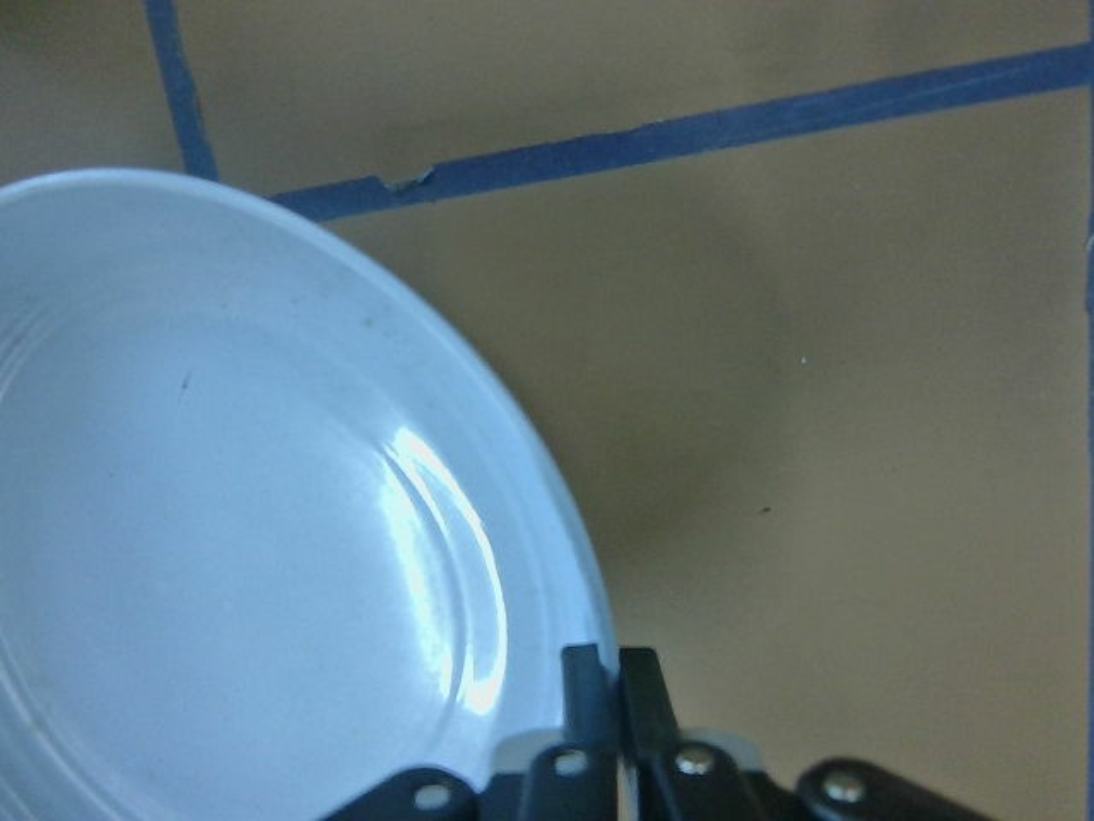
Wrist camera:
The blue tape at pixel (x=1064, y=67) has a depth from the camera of 19.3 cm.
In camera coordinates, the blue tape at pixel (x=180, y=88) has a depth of 22.9 cm.
